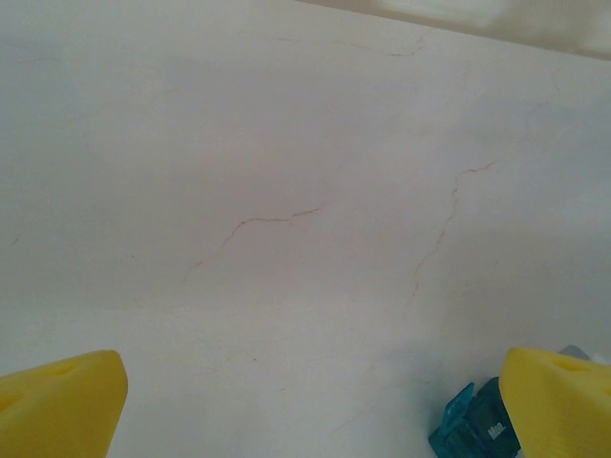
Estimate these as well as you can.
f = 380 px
Measured from the camera, the point at x=216, y=230 is 29.5 cm away.
The depth of the point at x=446, y=34 is 50.5 cm.
Between the point at x=99, y=72 and the point at x=53, y=182, the one that lies farther from the camera is the point at x=99, y=72.
The range from the camera to the point at x=412, y=434 is 27.0 cm.
The range from the camera to the point at x=439, y=114 is 43.0 cm.
